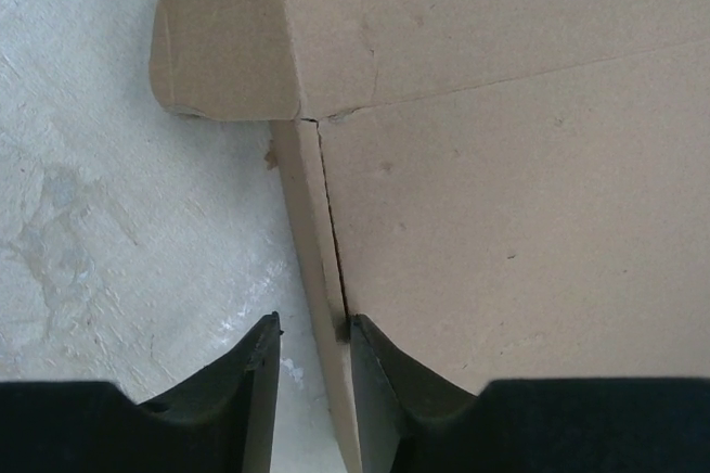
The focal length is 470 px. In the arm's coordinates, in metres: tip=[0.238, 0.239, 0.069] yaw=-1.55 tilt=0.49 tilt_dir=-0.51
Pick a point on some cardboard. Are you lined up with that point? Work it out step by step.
Cardboard: at (515, 103)
Going straight down, the gripper lands at: (281, 234)
Offset right in the image ≈ 0.060 m
Offset up in the image ≈ 0.062 m
Image right, in the arm's axes = (cos(yaw), sin(yaw)) = (cos(-1.55), sin(-1.55)) = (0.021, -1.000)
Image up, in the arm's axes = (-sin(yaw), cos(yaw)) = (1.000, 0.021)
Move = offset right · image right + offset up · image up = 0.060 · (0.021, -1.000) + 0.062 · (1.000, 0.021) = (0.063, -0.059) m
New position = tip + move = (0.238, 0.239) + (0.063, -0.059) = (0.301, 0.180) m
Length of the move = √(0.063² + (-0.059)²) = 0.086 m
Lined up (within 0.02 m)? 0.086 ≥ 0.02, so no
